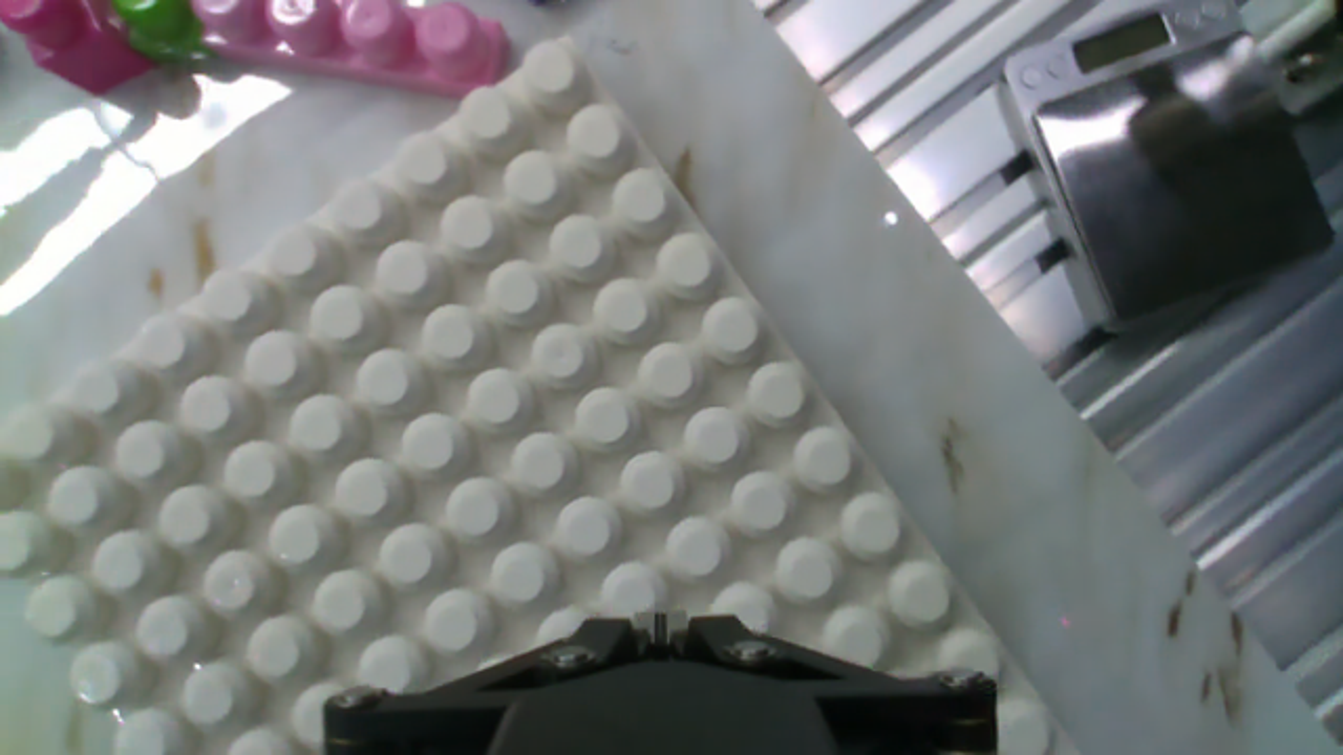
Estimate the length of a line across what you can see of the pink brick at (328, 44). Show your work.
True size: about 12.9 cm
Opposite edges: (205, 40), (507, 51)
Size in pixels = sqrt((507 - 205)^2 + (51 - 40)^2) = 302 px
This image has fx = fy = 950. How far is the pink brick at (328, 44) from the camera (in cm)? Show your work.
Distance = focal length * true size / size in pixels = 950 * 12.9 / 302 = 40.6 cm
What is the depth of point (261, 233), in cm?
42.3
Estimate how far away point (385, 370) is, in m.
0.381
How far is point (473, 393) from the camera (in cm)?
38.4
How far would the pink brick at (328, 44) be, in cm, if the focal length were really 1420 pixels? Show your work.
Distance = focal length * true size / size in pixels = 1420 * 12.9 / 302 = 60.7 cm
